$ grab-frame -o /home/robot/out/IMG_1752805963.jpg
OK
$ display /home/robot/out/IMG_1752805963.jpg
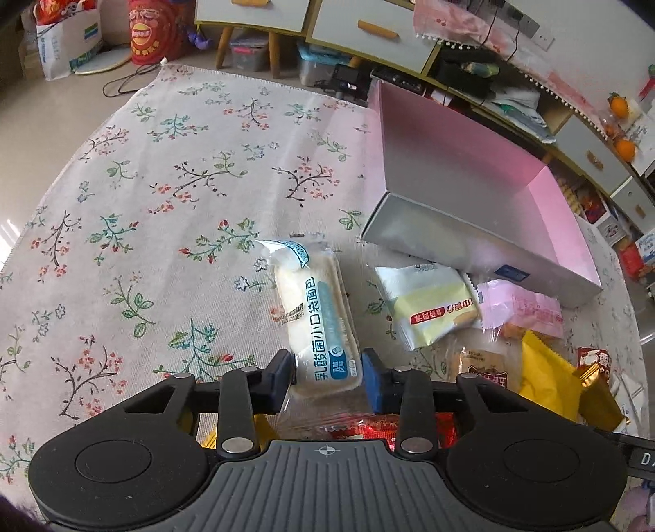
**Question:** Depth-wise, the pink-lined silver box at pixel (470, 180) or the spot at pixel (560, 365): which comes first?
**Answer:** the spot at pixel (560, 365)

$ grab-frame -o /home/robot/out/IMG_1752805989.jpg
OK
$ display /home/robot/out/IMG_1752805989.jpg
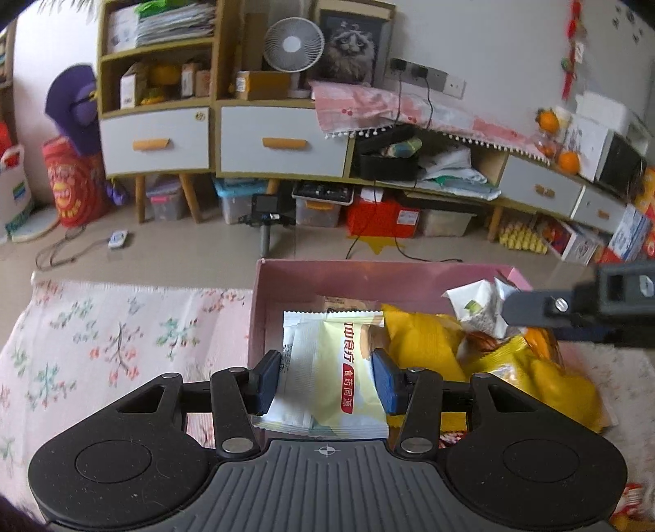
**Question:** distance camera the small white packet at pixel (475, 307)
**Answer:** around 8.6 inches

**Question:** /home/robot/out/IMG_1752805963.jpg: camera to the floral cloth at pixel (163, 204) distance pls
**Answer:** around 7.5 inches

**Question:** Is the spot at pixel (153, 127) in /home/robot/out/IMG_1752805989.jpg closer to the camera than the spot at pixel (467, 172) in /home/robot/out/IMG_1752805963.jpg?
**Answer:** nope

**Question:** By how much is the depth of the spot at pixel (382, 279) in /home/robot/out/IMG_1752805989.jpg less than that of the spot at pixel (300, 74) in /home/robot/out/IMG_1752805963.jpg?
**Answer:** 24.1 inches

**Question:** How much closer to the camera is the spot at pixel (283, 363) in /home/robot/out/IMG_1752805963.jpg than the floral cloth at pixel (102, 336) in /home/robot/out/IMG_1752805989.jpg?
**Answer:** 3.0 inches

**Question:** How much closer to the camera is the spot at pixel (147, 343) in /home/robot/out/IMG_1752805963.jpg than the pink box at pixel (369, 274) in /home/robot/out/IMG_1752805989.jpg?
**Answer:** 4.0 inches

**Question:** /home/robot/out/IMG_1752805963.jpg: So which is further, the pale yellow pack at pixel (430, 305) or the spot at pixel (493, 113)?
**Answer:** the spot at pixel (493, 113)

